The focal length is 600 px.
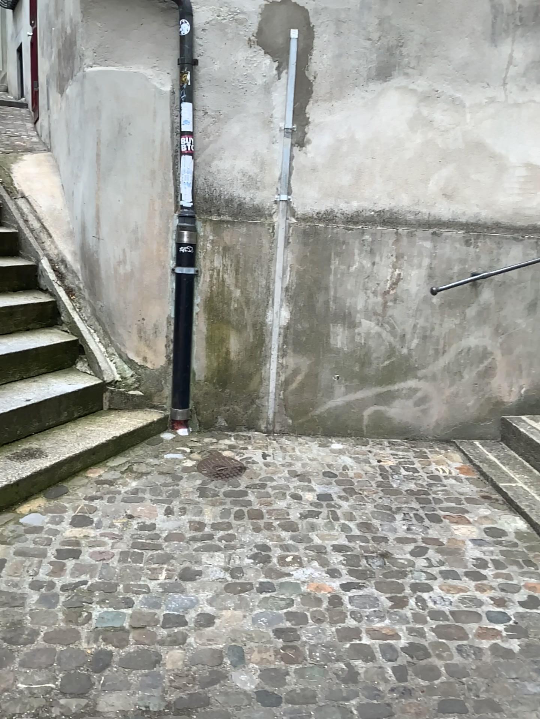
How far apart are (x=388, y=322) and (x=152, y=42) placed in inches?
82.0

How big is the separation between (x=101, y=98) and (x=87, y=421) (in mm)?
1841

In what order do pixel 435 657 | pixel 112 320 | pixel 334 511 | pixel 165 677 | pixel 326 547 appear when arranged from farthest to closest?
pixel 112 320 → pixel 334 511 → pixel 326 547 → pixel 435 657 → pixel 165 677

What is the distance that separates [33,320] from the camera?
12.4 feet

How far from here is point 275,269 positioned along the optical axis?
3547mm

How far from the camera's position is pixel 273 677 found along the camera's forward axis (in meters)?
1.91

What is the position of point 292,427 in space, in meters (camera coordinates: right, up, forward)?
(0.14, -0.46, 3.68)

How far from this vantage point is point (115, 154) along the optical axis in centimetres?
347

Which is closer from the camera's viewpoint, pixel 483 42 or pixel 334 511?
pixel 334 511

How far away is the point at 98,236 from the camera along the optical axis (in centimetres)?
356

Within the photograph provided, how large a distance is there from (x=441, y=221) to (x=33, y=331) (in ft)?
8.36

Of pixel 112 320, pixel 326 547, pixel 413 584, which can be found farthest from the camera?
pixel 112 320

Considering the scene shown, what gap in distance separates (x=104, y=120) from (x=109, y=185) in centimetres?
36

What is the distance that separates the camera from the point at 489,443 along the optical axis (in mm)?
3668

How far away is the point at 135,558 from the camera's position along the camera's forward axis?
2.41 metres

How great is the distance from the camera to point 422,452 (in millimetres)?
3564

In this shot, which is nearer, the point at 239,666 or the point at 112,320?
the point at 239,666

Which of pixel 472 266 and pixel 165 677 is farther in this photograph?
pixel 472 266

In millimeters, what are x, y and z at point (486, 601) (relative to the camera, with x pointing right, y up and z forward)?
(836, -960, 2309)

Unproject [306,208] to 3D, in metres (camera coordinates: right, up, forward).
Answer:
(0.22, 0.84, 3.52)

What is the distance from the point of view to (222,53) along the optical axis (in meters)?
3.38

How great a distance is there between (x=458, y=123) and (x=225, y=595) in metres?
2.88

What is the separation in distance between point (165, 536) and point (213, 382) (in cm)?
123
